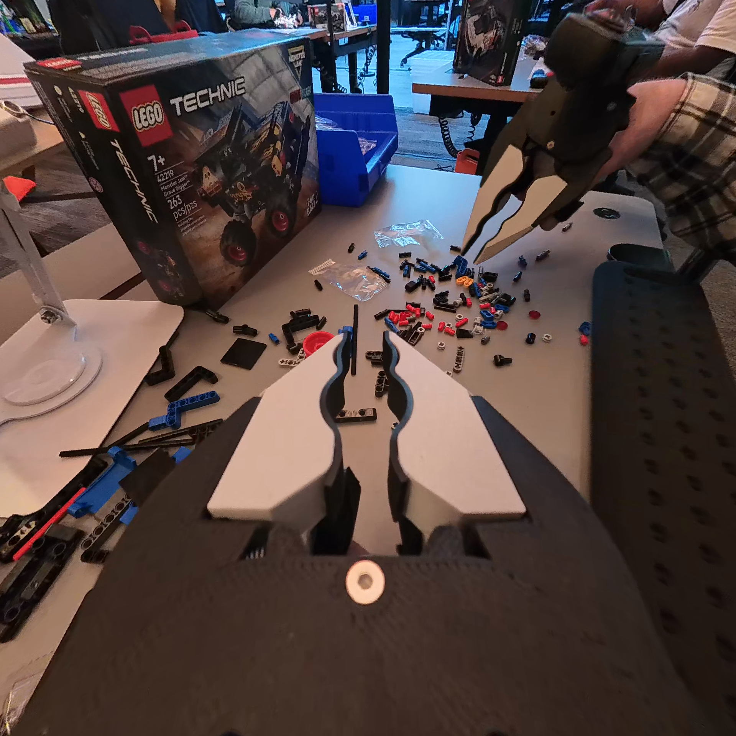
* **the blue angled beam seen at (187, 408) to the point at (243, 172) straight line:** 23.9 cm
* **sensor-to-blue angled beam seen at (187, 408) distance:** 26.0 cm
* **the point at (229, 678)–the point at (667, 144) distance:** 43.7 cm
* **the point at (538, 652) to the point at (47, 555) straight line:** 28.2 cm
